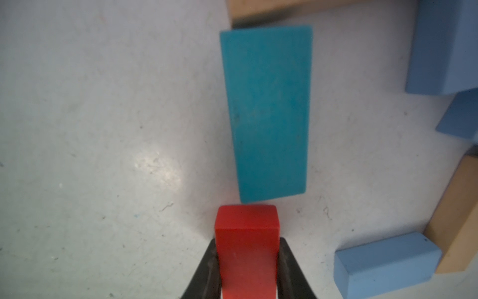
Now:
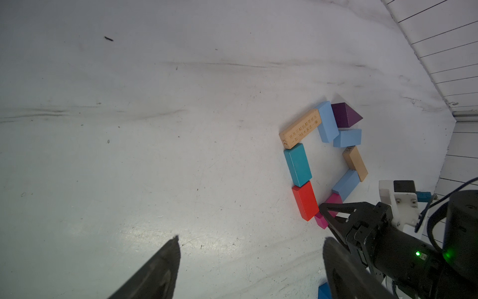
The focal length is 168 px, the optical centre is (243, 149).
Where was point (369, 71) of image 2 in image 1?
out of view
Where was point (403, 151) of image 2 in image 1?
out of view
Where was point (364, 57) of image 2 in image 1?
out of view
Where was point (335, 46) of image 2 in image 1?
out of view
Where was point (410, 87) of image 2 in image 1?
out of view
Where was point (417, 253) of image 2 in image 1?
moved
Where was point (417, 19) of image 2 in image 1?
out of view
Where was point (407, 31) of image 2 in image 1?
out of view
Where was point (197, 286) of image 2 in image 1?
out of view
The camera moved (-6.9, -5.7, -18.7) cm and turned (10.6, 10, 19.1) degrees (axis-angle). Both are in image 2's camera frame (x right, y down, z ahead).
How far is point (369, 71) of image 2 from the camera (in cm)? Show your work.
In image 1: out of view, so can't triangulate
Depth ≈ 33.9 cm
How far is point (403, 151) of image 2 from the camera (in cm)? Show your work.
In image 1: out of view, so can't triangulate
Depth ≈ 44.1 cm
